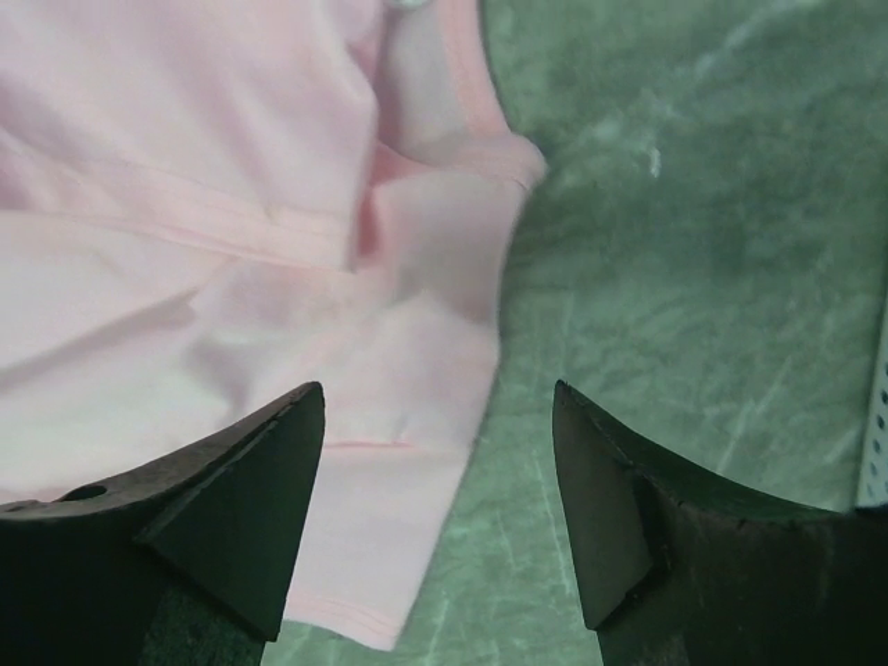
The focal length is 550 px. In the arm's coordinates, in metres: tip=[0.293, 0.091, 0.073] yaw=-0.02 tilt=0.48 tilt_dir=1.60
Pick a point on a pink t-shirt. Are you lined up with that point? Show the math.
Pink t-shirt: pixel (264, 197)
Going straight down, the gripper lands at: (447, 314)
Error right in the image: about -0.064 m
Error up in the image: about 0.044 m
Image right, in the arm's axes = (cos(yaw), sin(yaw)) = (cos(-0.02), sin(-0.02)) = (1.000, -0.020)
Image up, in the arm's axes = (-sin(yaw), cos(yaw)) = (0.020, 1.000)
Move = error right * image right + error up * image up = -0.064 * (1.000, -0.020) + 0.044 * (0.020, 1.000) = (-0.063, 0.045) m
Goal = tip + move = (0.293, 0.091) + (-0.063, 0.045) = (0.230, 0.136) m
Length of the move = sqrt((-0.063)^2 + 0.045^2) = 0.077 m
Lined up (within 0.02 m)? 0.077 >= 0.02, so no
